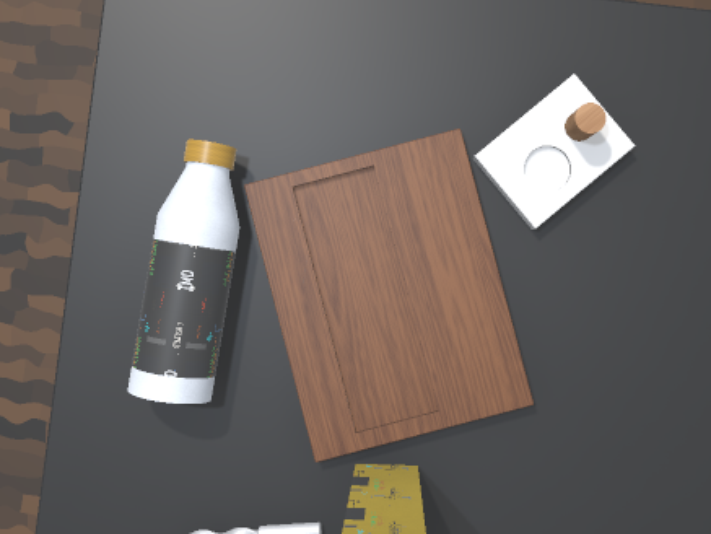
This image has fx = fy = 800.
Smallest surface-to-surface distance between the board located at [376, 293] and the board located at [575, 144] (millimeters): 4
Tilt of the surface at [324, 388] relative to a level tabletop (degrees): 0
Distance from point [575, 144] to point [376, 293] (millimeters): 156
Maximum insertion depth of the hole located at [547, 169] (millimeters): 4
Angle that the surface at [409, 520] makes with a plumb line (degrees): 0
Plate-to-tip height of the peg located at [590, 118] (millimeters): 29
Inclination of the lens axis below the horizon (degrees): 87
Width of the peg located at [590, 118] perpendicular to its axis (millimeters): 18
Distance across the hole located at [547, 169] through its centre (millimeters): 30
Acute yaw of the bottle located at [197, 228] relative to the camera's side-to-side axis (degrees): 81
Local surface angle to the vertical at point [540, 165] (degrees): 90
